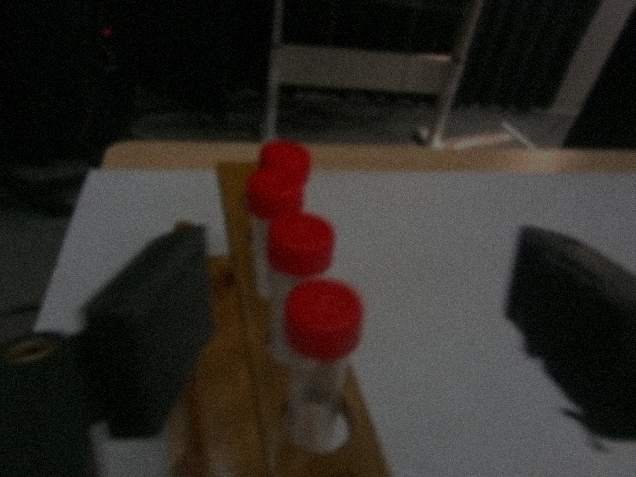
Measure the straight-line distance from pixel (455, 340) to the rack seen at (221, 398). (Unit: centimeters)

15.4

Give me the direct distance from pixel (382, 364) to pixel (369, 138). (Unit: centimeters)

177.9

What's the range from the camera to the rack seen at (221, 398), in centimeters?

21.1

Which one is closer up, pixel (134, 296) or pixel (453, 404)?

pixel (134, 296)

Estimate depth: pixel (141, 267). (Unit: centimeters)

7.9

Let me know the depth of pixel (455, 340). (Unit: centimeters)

28.0

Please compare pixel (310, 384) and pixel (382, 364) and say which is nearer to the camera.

pixel (310, 384)

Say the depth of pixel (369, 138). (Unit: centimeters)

194.7

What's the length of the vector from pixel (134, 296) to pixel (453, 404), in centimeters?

22.1

